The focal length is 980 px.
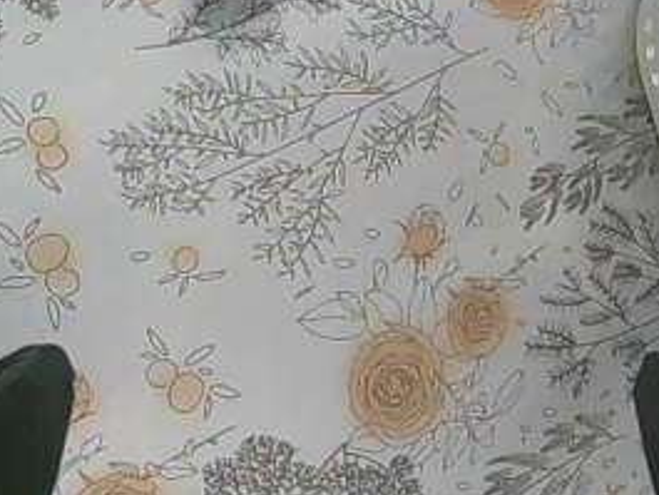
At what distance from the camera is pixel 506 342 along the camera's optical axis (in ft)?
1.208

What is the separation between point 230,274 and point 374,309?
2.16 inches

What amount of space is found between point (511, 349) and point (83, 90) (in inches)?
7.12

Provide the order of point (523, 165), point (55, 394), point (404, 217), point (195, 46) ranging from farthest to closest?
point (523, 165)
point (404, 217)
point (195, 46)
point (55, 394)

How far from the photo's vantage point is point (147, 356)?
30.6 cm

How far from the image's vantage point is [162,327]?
0.309m

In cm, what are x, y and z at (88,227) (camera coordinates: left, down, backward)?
(7.4, -0.6, -30.1)

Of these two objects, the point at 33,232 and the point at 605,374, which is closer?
the point at 33,232

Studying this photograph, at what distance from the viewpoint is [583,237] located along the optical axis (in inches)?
15.34

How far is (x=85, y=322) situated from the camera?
0.978 feet

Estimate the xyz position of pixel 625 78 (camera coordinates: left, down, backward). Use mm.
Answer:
(-125, -71, -407)

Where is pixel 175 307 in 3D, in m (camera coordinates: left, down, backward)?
(0.049, 0.019, -0.311)

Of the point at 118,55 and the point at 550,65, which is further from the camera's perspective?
the point at 550,65

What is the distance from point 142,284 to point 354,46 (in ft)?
0.377

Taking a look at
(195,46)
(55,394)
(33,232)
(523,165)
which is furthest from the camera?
(523,165)

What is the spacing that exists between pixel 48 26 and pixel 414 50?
132 millimetres

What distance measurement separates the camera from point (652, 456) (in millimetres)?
143

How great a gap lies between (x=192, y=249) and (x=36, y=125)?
6.1 cm

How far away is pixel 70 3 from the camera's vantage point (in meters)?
0.304

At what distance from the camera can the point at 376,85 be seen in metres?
0.352

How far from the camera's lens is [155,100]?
12.37 inches

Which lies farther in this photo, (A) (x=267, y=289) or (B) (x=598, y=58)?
(B) (x=598, y=58)

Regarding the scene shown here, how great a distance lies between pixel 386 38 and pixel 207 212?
3.76 inches
